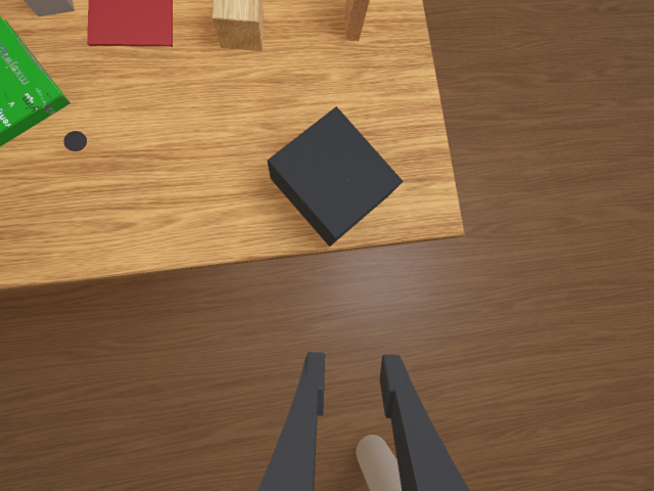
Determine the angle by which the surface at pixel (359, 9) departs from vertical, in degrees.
0°
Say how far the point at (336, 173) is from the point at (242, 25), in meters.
0.212 metres
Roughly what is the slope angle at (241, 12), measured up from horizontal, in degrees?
0°
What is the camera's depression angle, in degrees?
80°
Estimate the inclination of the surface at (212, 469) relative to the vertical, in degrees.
90°
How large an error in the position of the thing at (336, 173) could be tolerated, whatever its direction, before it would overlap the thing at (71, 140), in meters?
0.219 metres
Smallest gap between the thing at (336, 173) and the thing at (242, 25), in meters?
0.137 metres
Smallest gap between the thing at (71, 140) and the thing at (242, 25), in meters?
0.197 metres
